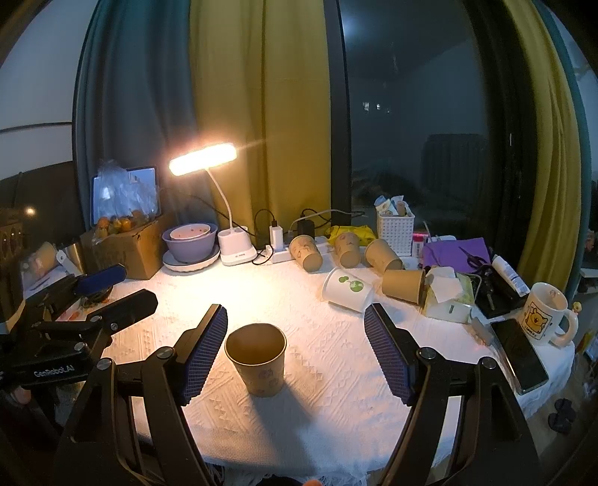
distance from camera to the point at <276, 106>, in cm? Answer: 51.8 cm
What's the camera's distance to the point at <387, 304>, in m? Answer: 0.416 m
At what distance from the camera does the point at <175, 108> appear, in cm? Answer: 51.9 cm
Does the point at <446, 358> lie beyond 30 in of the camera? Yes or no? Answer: No
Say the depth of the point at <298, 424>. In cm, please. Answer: 21.3 cm
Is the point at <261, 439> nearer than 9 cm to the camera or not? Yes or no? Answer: No
